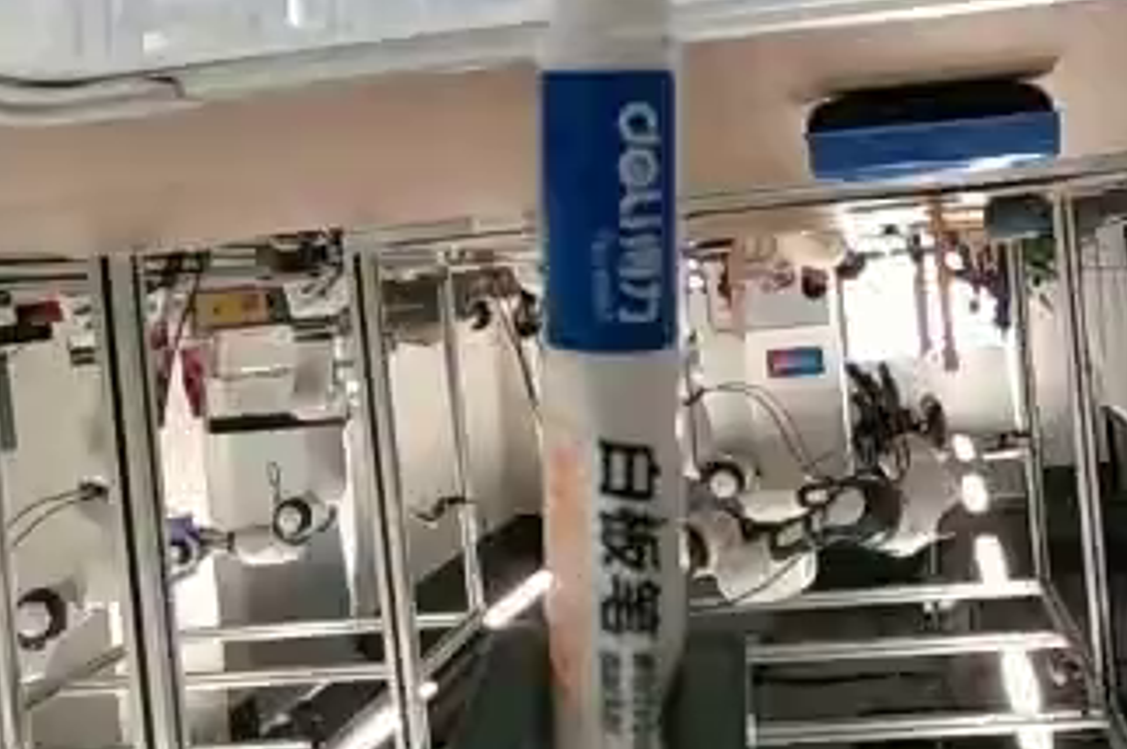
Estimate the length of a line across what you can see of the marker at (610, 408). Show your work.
Physical size ≈ 1.3 cm
Edge pixels: (542, 410), (672, 408)
Size in pixels = sqrt((672 - 542)^2 + (410 - 408)^2) = 130 px
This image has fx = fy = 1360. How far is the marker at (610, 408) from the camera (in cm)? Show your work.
Depth = focal length * physical size / size in pixels = 1360 * 1.3 / 130 = 13.6 cm
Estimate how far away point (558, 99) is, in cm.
13.2
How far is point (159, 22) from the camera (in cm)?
25.3
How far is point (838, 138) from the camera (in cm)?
59.8
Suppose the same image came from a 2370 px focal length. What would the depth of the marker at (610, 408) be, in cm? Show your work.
Depth = focal length * physical size / size in pixels = 2370 * 1.3 / 130 = 23.7 cm
